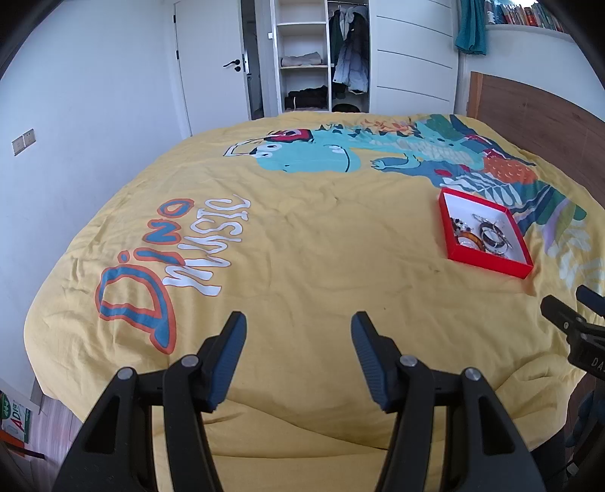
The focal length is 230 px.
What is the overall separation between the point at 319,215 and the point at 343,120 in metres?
0.87

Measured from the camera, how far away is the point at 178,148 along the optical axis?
974 millimetres

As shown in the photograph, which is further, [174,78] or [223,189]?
[174,78]

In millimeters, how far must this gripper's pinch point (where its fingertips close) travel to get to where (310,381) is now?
138

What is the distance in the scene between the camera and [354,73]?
4.067ft

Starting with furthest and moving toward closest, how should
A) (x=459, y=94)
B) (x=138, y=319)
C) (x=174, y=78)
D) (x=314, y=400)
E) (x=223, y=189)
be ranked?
1. (x=174, y=78)
2. (x=459, y=94)
3. (x=223, y=189)
4. (x=138, y=319)
5. (x=314, y=400)

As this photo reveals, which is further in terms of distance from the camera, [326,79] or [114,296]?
[326,79]

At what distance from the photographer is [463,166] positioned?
62.9 cm

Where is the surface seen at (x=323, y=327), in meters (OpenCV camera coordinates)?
(0.029, 0.087, 0.272)

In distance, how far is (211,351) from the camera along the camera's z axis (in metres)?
0.08

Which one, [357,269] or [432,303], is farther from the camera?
[357,269]

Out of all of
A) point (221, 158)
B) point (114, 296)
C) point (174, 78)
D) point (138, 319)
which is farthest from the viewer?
point (174, 78)

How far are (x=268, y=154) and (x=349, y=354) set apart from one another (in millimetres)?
660

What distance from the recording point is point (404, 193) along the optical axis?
0.50 metres

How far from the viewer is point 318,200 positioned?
494mm

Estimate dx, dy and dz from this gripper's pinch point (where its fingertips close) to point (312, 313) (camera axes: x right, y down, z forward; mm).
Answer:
(16, 39, 157)

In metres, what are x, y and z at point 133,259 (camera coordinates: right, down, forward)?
(-0.323, 0.008, 0.369)

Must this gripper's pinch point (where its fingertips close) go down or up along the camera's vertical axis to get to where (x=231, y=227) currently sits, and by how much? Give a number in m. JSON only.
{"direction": "up", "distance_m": 0.089}

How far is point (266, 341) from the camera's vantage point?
0.26m

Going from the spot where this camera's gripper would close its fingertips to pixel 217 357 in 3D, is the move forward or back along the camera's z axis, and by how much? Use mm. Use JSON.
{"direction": "back", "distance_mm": 52}

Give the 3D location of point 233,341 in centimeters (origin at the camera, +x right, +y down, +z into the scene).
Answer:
(-2.9, 3.8, 9.4)

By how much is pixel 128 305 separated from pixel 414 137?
44.42 inches

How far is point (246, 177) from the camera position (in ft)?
1.91

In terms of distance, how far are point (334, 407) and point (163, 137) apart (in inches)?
94.60

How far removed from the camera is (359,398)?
205mm

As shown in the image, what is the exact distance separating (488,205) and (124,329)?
2.533 feet

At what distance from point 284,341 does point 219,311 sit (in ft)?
0.32
